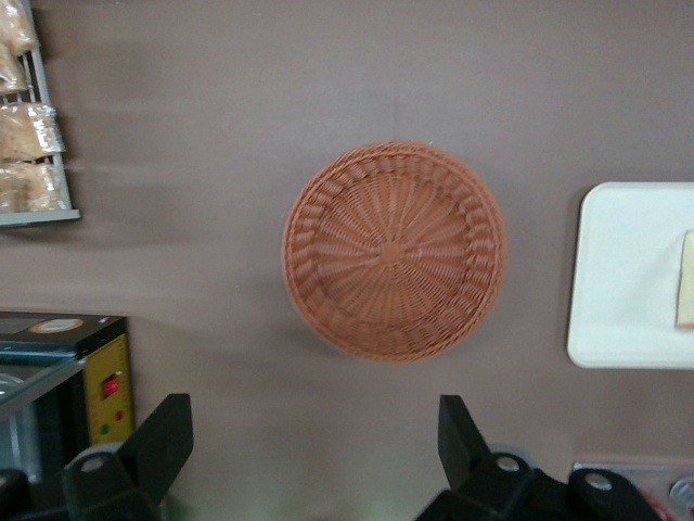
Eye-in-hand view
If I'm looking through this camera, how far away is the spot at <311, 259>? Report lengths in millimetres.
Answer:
586 mm
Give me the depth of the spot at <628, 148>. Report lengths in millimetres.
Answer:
568 mm
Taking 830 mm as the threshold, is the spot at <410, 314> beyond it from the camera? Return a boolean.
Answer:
False
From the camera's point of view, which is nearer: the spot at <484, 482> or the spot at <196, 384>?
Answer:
The spot at <484, 482>
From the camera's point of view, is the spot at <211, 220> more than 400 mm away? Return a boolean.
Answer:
True
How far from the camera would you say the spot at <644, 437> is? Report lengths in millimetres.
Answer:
642 mm
